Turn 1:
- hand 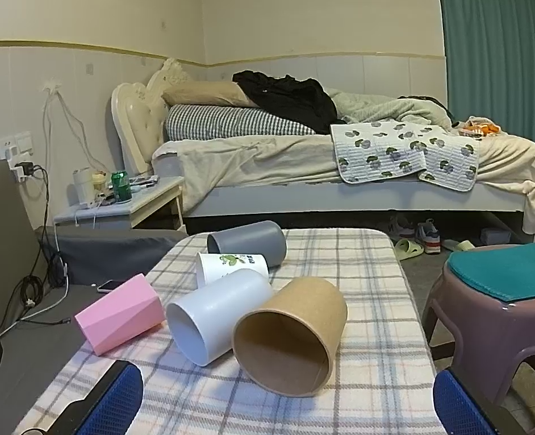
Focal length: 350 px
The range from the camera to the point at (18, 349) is 0.66 m.
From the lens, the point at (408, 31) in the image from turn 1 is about 2.54 m away.
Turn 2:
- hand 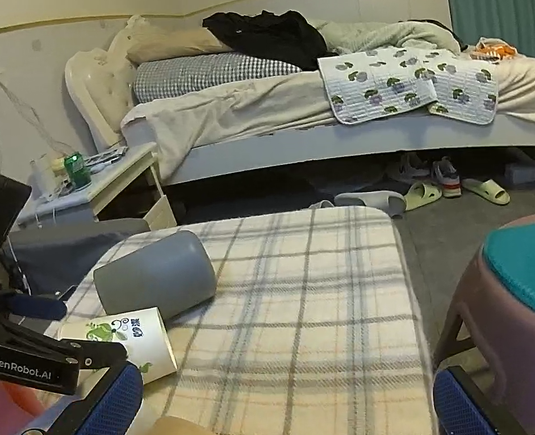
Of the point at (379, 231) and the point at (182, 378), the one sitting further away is the point at (379, 231).
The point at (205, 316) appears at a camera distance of 0.30 m.
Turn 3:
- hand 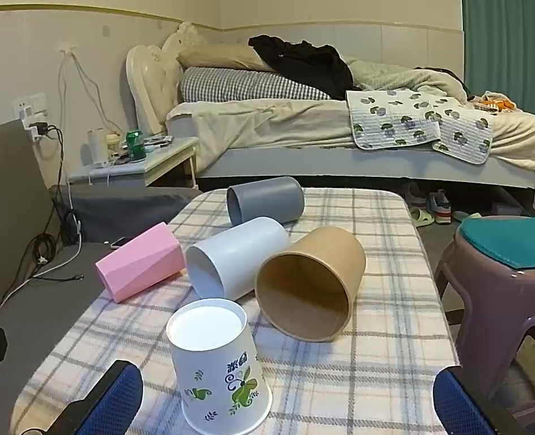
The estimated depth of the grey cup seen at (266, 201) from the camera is 0.49 m.
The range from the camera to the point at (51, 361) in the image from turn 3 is 0.28 m.
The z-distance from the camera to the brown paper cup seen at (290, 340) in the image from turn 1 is 0.34 m.
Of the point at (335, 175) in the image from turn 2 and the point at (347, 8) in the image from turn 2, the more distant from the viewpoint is the point at (347, 8) in the image from turn 2.
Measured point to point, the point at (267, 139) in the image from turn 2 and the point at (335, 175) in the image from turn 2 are 0.49 m apart.
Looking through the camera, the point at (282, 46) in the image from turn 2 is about 1.38 m away.
